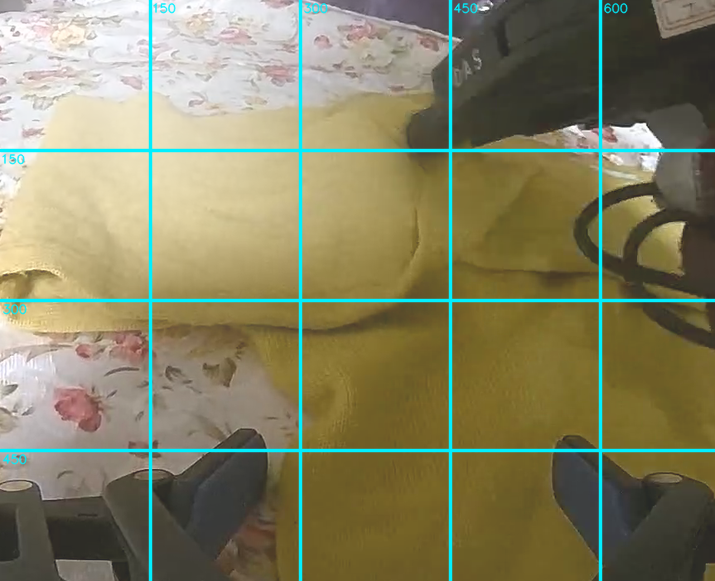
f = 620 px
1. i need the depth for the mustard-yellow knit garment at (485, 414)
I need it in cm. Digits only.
15.9
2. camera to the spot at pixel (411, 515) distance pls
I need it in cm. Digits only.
13.5
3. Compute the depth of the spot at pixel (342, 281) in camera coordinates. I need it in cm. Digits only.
18.5
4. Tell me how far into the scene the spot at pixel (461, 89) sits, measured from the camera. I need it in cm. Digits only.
15.5
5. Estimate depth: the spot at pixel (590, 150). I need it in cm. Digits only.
34.2
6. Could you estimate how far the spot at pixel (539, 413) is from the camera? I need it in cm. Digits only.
16.3
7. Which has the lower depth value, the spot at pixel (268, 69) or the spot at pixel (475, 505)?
spot at pixel (475, 505)
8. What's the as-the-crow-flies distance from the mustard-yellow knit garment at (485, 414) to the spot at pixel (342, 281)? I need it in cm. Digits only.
5.9
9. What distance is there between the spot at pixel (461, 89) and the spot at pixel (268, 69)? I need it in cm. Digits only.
20.8
